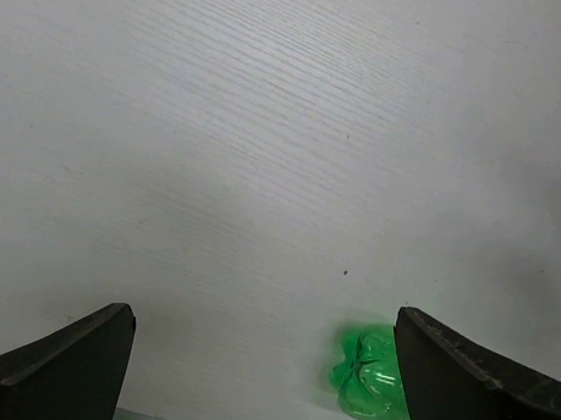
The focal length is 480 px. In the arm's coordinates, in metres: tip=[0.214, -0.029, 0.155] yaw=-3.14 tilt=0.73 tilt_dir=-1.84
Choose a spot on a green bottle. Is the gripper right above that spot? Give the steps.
Green bottle: pixel (370, 394)
Going straight down, the gripper lands at: (214, 245)
Gap right in the picture ~ 0.081 m
Gap up in the picture ~ -0.081 m
Picture right, in the arm's axes = (cos(yaw), sin(yaw)) = (cos(-3.14), sin(-3.14)) = (-1.000, -0.002)
Picture up, in the arm's axes = (-sin(yaw), cos(yaw)) = (0.002, -1.000)
Move = gap right * picture right + gap up * picture up = 0.081 * (-1.000, -0.002) + (-0.081) * (0.002, -1.000) = (-0.081, 0.081) m
Goal = tip + move = (0.214, -0.029) + (-0.081, 0.081) = (0.133, 0.052) m
Length of the move = sqrt((-0.081)**2 + 0.081**2) = 0.115 m
Lined up (within 0.02 m)? 0.115 >= 0.02, so no
